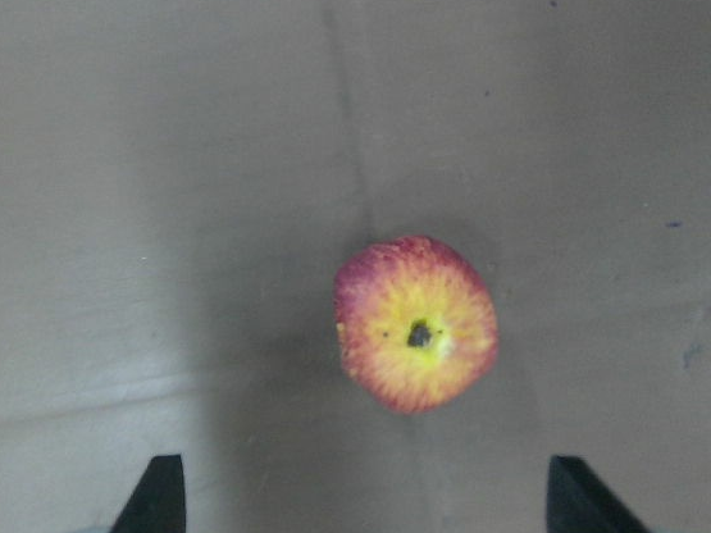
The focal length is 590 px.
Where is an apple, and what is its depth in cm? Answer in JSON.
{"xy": [416, 323], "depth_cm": 26.4}
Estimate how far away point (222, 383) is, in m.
0.344
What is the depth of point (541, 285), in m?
0.333
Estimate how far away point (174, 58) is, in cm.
32.7
